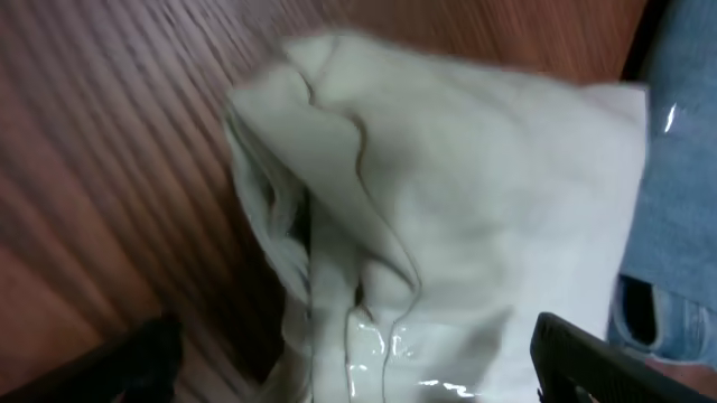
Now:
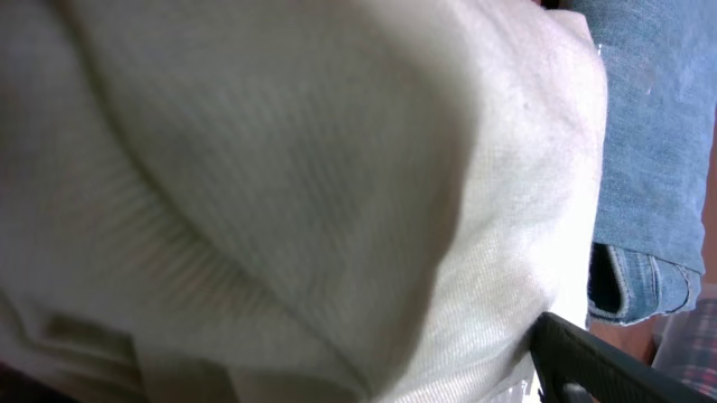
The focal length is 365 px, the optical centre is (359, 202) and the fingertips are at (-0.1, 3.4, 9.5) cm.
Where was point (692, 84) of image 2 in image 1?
out of view
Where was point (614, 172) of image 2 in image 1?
[669, 222]
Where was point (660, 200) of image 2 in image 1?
out of view
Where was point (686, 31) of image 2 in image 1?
out of view
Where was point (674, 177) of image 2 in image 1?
out of view
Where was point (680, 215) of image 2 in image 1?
out of view
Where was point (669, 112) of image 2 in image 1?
out of view
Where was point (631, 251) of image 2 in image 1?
[678, 296]
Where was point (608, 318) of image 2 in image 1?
[639, 349]
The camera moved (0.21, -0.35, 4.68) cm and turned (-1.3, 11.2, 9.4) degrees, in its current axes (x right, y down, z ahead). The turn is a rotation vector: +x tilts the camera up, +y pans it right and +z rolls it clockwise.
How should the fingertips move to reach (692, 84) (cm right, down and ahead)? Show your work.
In image 1: out of view, so can't triangulate
Depth ≈ 21.3 cm
Right of the camera ≈ 19.7 cm
Down from the camera ≈ -7.0 cm
From the fingertips = (right, down, depth) - fingertips = (19.7, -7.0, 21.3) - (-0.1, 3.4, 9.5) = (19.8, -10.4, 11.8) cm
If I closed now, would that point be between the fingertips? no
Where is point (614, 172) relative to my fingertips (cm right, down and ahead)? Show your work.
In image 1: (669, 222)
Lens distortion: small
Corrected for the turn = (669, 222) rotated by (1.3, -11.2, -9.4) degrees = (561, 173)
Shift in x = 561 - 614 = -53 px
Pixels from centre = 561 - 359 = 202 px
Depth = (focal length · move right - pixels from centre · move ahead) / shift = (365 · 0.21 - 202 · 4.68) / (-53) = (76.65 - 945.36) / (-53) = -868.71 / (-53) = 16.4 cm
Right of the camera ≈ 11.6 cm
Down from the camera ≈ -1.4 cm
From the fingertips = (right, down, depth) - fingertips = (11.6, -1.4, 16.4) - (-0.1, 3.4, 9.5) = (11.7, -4.8, 6.9) cm
If I closed now, would that point be between the fingertips? no
